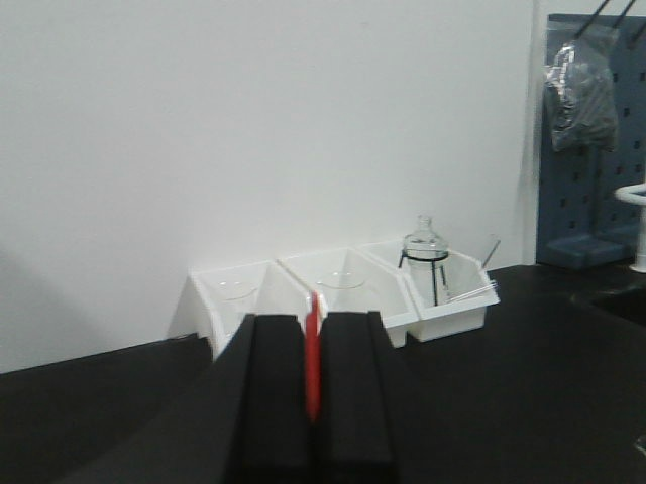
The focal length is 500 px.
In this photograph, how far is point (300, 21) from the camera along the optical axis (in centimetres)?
84.2

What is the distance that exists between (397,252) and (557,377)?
36.9cm

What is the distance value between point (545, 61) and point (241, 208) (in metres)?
0.708

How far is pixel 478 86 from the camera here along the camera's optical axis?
101.6cm

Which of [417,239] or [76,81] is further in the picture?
[417,239]

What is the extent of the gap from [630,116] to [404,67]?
622mm

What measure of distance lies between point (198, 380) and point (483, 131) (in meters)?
1.052

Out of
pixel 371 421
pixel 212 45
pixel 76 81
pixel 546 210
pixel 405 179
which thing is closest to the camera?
pixel 371 421

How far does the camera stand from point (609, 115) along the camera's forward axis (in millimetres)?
1058

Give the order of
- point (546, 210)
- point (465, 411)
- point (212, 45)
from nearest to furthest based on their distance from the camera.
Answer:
1. point (465, 411)
2. point (212, 45)
3. point (546, 210)

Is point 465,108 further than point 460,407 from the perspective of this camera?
Yes

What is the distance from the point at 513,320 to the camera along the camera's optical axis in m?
0.892

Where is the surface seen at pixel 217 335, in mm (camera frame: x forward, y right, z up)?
(679, -128, -158)

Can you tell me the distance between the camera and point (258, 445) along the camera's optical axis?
3.20 inches

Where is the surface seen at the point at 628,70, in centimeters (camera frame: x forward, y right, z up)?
(114.2, 72.2, 34.0)

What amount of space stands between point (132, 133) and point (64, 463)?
1.512ft

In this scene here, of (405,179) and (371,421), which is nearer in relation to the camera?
(371,421)

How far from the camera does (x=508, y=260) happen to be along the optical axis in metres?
1.152

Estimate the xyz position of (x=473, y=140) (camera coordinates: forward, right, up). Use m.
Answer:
(1.041, 0.338, 0.164)

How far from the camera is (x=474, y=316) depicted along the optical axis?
0.847 metres

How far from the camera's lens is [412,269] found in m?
0.867

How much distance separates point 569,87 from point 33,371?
3.665 feet

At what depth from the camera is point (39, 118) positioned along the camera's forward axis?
72.6 centimetres
